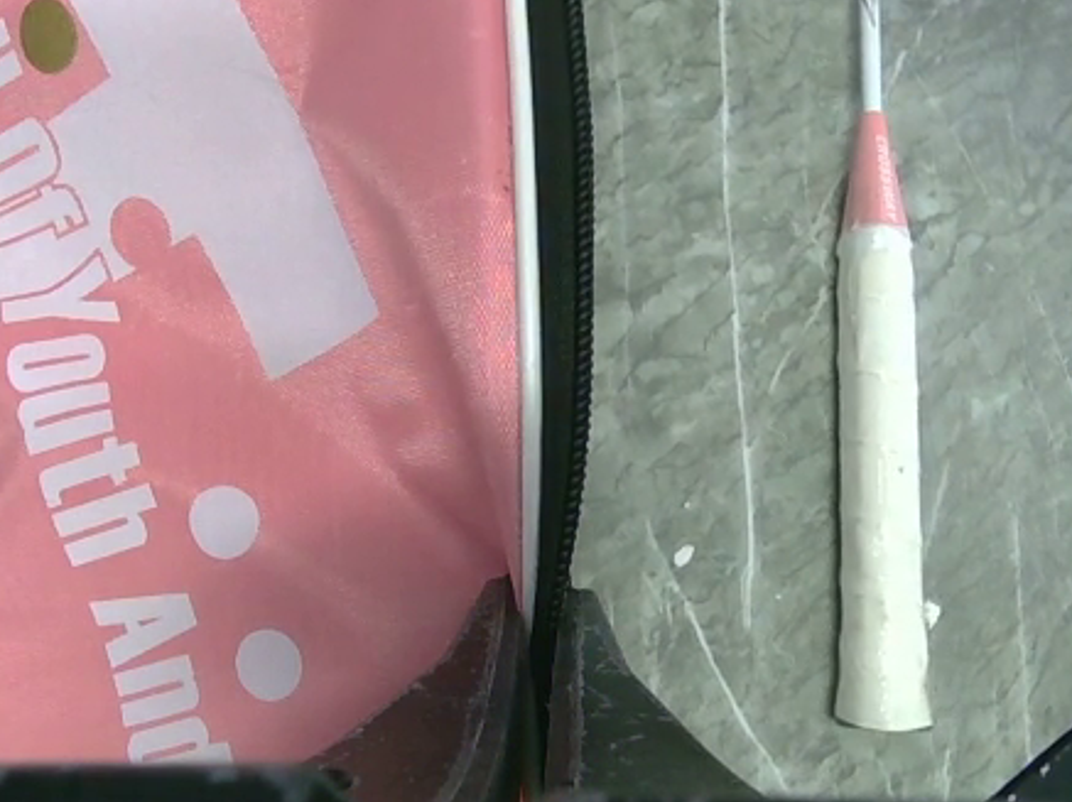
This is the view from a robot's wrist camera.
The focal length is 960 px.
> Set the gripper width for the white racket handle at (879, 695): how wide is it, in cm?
2.5 cm.
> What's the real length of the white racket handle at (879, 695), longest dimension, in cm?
16.2 cm.
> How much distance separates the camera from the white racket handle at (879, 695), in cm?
30.4 cm.
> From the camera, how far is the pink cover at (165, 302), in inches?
6.7 in.
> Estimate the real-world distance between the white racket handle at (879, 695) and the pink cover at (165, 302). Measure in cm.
23.6 cm.
